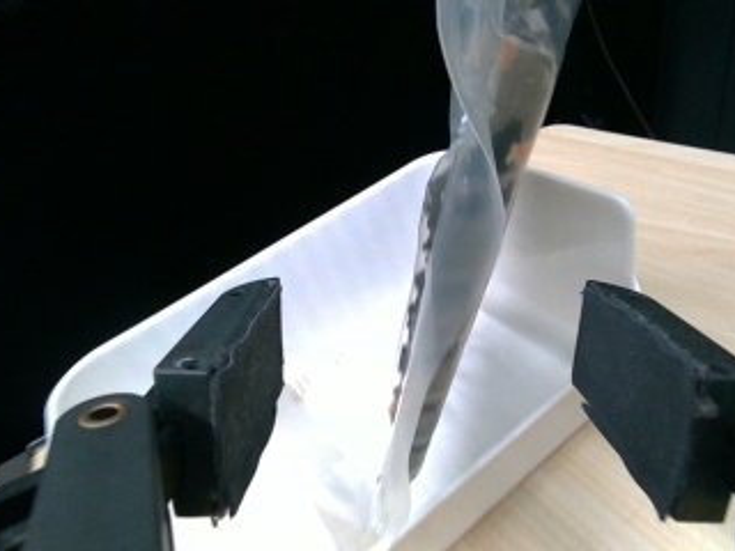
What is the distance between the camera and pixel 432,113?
41.7 inches
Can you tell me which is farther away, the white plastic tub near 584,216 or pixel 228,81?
pixel 228,81
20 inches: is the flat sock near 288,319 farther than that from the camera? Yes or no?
flat sock not visible
